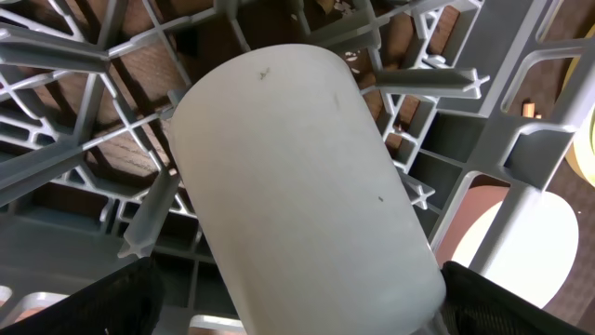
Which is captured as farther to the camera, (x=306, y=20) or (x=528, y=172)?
(x=306, y=20)

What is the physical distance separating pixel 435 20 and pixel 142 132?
0.197m

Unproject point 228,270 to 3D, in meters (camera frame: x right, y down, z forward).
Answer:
(-0.020, 0.028, 0.083)

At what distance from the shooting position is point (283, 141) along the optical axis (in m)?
0.078

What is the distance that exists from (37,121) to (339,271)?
176 millimetres

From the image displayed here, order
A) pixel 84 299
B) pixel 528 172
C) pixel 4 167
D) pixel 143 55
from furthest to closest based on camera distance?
pixel 143 55 → pixel 528 172 → pixel 4 167 → pixel 84 299

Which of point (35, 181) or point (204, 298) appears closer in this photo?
point (35, 181)

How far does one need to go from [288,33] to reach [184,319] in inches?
6.73

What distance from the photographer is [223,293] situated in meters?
0.184

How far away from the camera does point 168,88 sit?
17.9 cm

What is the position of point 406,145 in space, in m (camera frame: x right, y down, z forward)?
(0.079, -0.017, 0.222)

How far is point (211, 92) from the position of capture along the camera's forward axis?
0.082 metres

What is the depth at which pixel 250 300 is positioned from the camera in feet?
0.259

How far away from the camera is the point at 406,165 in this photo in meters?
0.223

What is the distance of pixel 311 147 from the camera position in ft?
0.259

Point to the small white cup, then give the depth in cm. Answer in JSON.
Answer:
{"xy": [297, 177], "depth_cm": 7.7}

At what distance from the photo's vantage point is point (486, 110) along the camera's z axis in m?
0.177

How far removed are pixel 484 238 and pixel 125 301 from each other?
161mm
